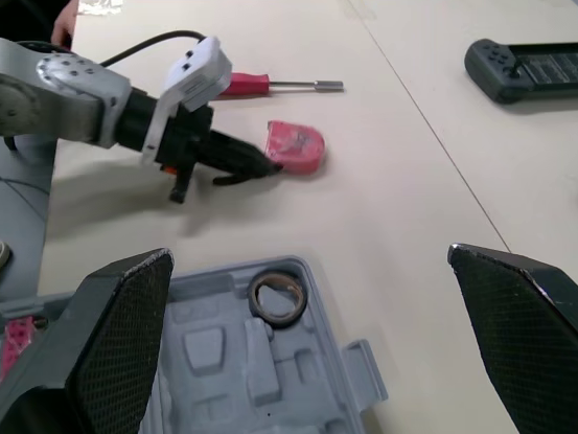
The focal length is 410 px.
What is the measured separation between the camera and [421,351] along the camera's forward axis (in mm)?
295

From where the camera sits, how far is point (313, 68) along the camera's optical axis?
50.8 cm

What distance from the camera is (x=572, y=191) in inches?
16.42

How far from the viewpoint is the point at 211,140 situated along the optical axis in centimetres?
34.9

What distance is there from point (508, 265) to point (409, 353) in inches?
9.24

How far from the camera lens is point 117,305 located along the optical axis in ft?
0.227

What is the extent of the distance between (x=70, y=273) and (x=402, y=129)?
0.355m

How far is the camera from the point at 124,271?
7.8 centimetres

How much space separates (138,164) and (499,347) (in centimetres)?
36.5

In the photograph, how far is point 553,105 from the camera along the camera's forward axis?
512 mm

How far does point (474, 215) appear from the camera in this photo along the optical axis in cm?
38.5

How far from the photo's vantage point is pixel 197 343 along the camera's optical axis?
280 millimetres

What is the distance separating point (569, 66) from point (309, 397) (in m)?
0.510

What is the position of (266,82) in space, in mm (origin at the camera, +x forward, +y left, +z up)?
(456, 26, 149)

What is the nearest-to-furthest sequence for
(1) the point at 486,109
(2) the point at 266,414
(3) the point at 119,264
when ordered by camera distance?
(3) the point at 119,264, (2) the point at 266,414, (1) the point at 486,109

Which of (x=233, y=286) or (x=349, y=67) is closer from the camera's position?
(x=233, y=286)

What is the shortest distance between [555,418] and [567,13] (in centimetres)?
80.4

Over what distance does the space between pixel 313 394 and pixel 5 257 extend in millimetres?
1144

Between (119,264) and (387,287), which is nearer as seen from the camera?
(119,264)

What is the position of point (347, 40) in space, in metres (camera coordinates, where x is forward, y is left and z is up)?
(0.557, -0.078, 0.238)

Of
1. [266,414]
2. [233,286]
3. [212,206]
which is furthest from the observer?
[212,206]

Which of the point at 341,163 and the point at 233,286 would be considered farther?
the point at 341,163

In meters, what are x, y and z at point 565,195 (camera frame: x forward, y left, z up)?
(0.413, -0.276, 0.022)
